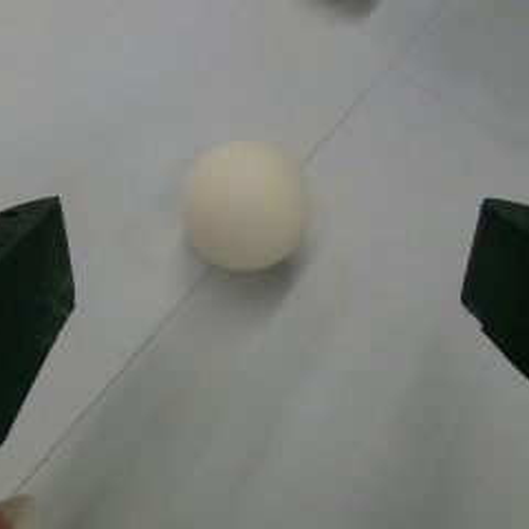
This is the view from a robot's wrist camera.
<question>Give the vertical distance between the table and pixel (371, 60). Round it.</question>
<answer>Its height is 0 centimetres.</answer>
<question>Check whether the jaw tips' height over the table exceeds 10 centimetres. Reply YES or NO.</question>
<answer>NO</answer>
